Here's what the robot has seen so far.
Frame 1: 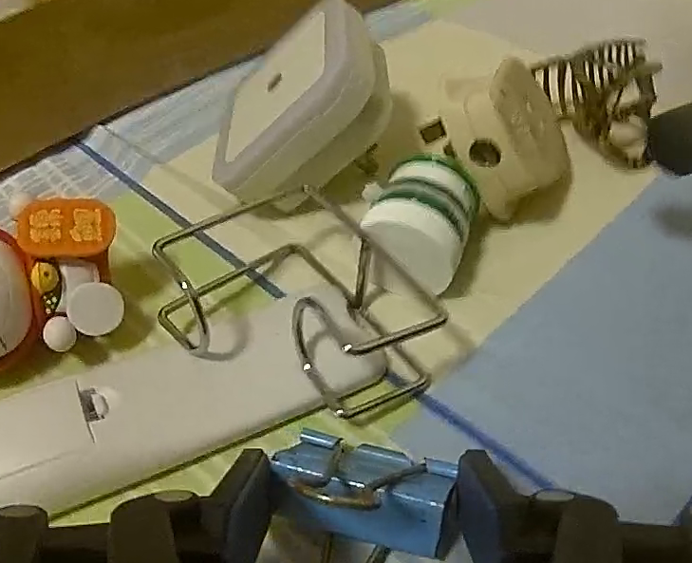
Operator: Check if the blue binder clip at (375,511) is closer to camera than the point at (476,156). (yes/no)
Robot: Yes.
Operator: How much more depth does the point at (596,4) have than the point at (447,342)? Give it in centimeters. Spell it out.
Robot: Fourteen centimetres.
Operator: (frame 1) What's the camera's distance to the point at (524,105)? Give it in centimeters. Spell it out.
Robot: Twenty-two centimetres.
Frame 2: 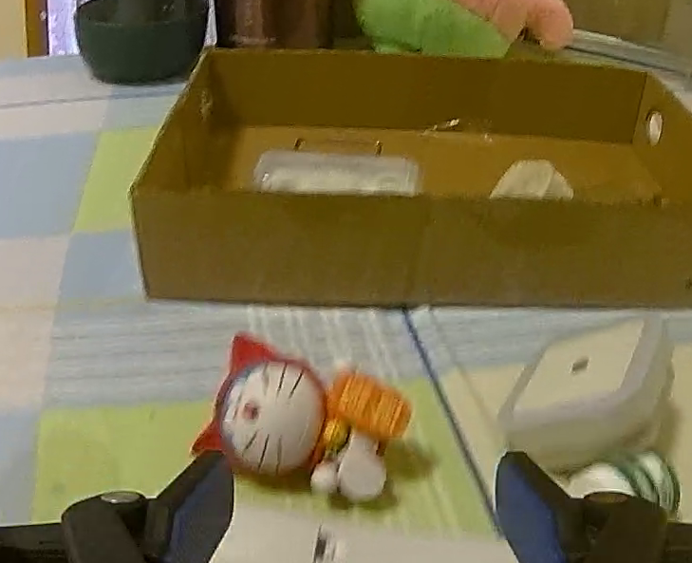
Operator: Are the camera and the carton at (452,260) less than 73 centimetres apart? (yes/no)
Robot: Yes.
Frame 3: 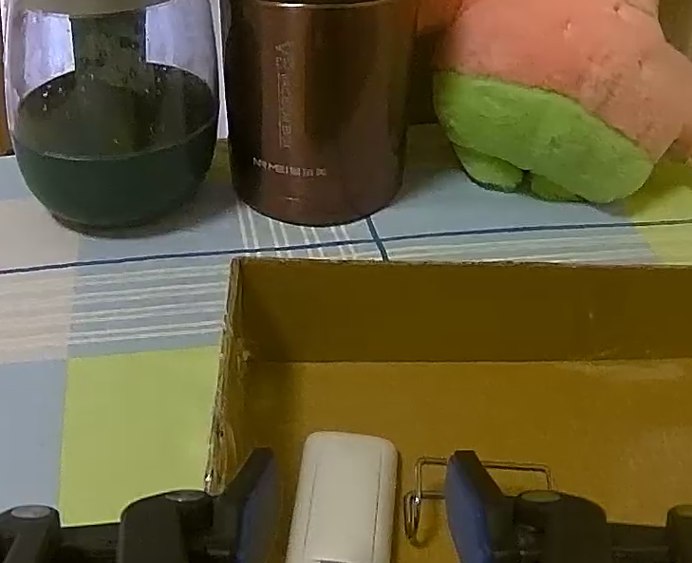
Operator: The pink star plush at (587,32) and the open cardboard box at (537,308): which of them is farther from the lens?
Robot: The pink star plush.
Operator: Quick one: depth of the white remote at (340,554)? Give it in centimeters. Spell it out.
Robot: Twenty-four centimetres.
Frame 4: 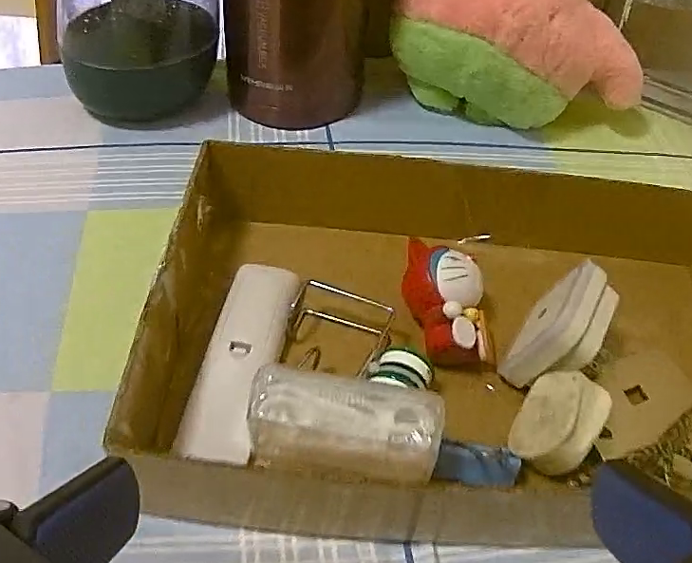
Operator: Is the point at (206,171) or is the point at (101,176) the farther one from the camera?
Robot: The point at (101,176).
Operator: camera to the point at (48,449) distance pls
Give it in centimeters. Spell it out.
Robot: Thirty-three centimetres.
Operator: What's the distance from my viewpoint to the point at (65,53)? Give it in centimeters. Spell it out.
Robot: Forty-eight centimetres.
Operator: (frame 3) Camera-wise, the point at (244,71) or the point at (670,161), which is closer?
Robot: The point at (244,71).
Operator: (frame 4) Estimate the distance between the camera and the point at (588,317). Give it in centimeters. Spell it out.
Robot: Thirty-four centimetres.
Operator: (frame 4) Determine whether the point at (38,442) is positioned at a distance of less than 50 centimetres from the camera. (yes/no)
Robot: Yes.
